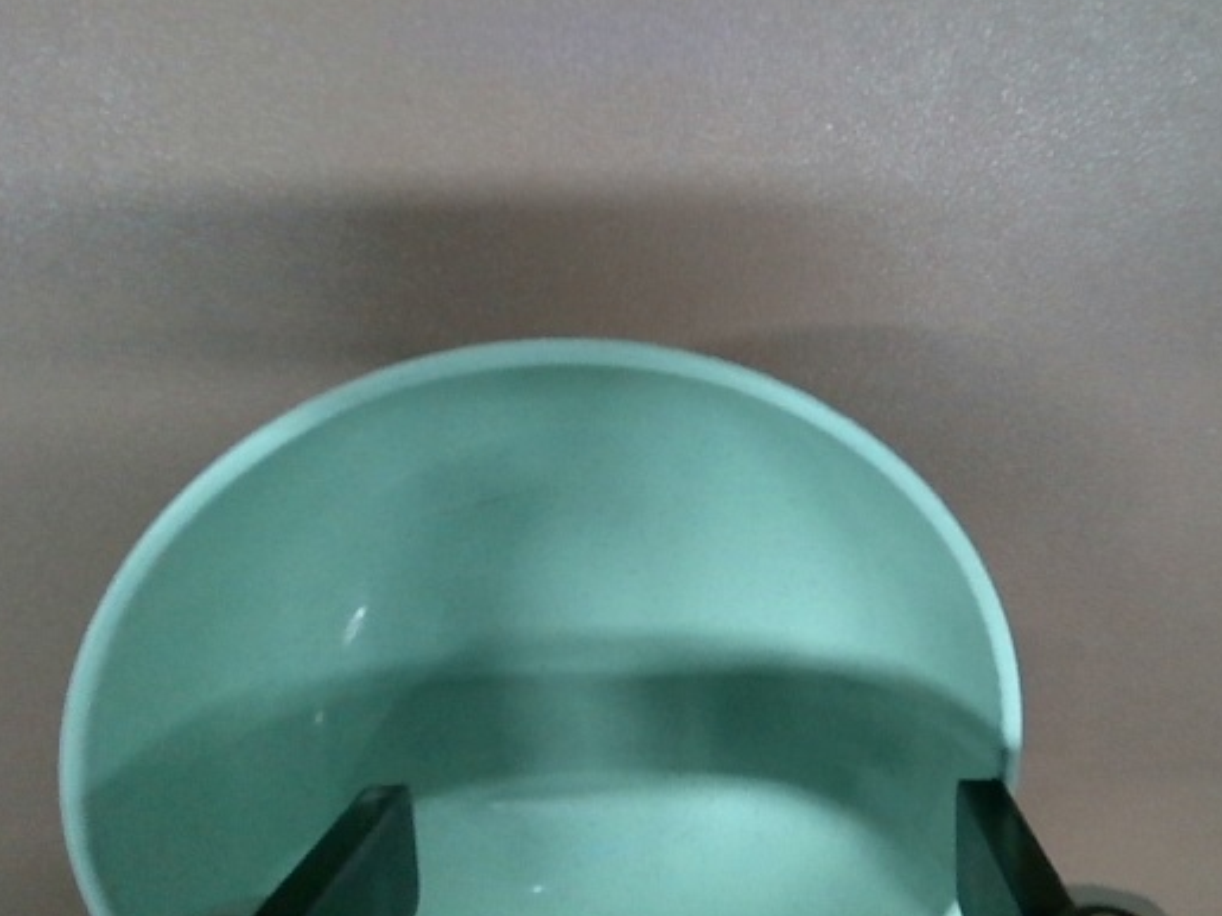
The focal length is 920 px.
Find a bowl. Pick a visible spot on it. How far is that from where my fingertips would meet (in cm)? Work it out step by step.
Where the fingertips would meet: pixel (688, 793), depth ≈ 16.4 cm
Bowl: pixel (556, 601), depth ≈ 17.5 cm
Ahead = object depth - fingertip depth = 17.5 - 16.4 = 1.1 cm
Right of the fingertips ≈ -2.6 cm
Down from the fingertips ≈ -3.3 cm
Distance = √(ahead² + right² + down²) = √(1.1² + (-2.6)² + (-3.3)²) = 4.3 cm
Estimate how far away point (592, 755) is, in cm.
18.3
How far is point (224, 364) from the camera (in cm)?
16.5
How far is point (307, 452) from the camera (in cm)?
13.5
